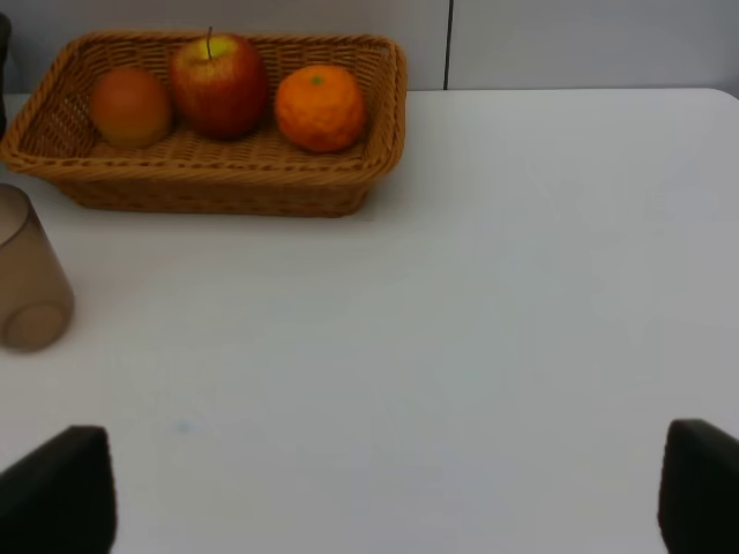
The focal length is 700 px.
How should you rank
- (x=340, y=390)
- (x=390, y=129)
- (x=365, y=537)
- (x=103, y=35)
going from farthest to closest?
(x=103, y=35) > (x=390, y=129) > (x=340, y=390) > (x=365, y=537)

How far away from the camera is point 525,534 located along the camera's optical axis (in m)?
0.393

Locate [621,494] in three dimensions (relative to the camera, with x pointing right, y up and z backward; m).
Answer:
(0.144, -0.125, -0.410)

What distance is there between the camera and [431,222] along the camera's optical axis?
0.562 metres

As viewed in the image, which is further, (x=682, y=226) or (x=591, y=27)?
(x=591, y=27)

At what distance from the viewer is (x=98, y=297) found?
506mm

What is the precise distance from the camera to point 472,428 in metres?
0.437

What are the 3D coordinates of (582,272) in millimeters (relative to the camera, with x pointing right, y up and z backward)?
(157, 4, -527)

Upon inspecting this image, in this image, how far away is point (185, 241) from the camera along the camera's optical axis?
1.787 feet

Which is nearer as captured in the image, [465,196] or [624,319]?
[624,319]

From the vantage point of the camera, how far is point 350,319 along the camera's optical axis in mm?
495

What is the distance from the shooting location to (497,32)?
64.6cm

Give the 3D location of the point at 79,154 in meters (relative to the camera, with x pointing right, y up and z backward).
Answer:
(-0.246, 0.104, -0.596)

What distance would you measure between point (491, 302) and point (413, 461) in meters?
0.139

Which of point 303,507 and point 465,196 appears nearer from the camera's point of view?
point 303,507

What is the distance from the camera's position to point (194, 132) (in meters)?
0.628

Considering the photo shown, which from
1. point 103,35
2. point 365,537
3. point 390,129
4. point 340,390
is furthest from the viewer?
point 103,35

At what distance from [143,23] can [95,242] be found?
22.2 cm

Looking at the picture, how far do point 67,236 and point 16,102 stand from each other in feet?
0.688

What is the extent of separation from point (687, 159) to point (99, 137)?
0.514 m

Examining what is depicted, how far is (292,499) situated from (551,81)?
0.476m

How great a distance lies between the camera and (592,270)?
528 millimetres

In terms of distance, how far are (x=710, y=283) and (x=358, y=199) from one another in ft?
0.879
